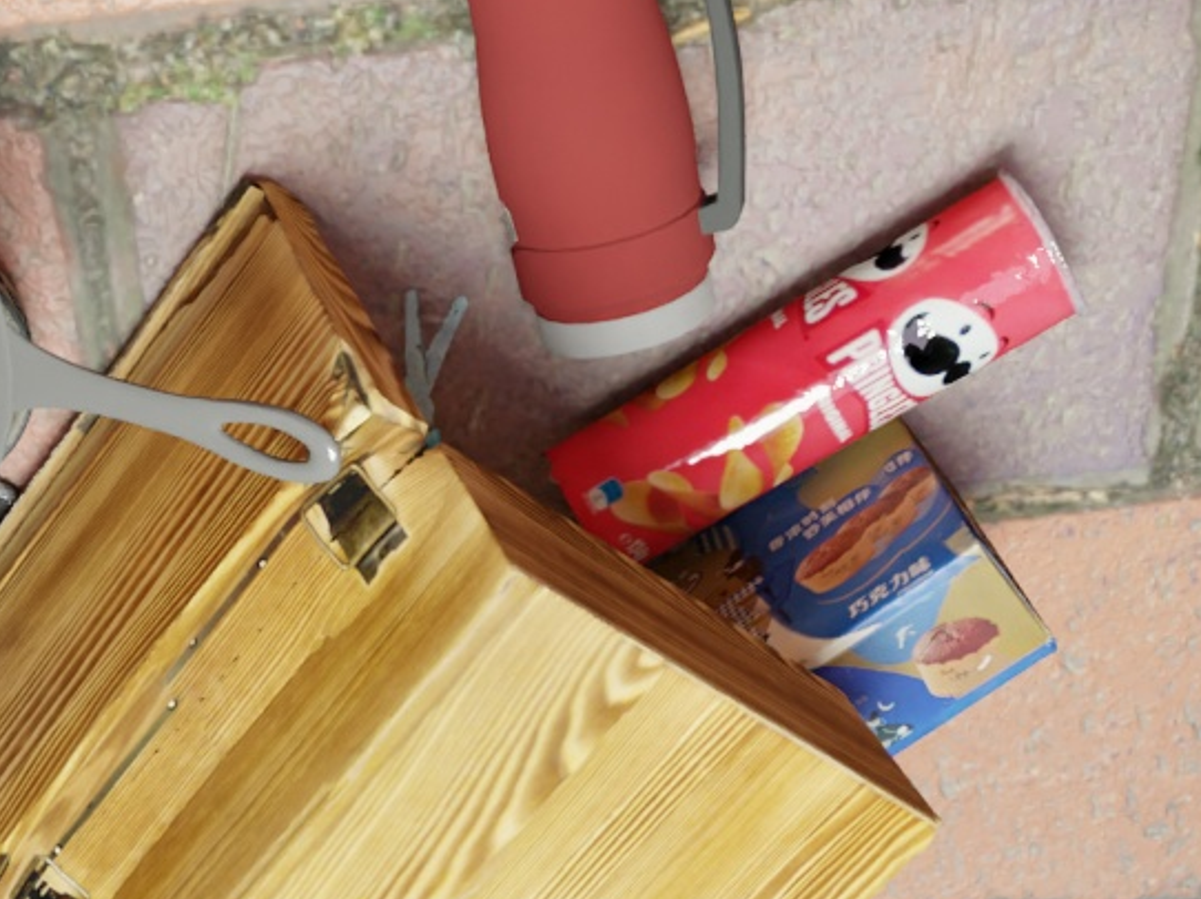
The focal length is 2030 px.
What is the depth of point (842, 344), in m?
0.86
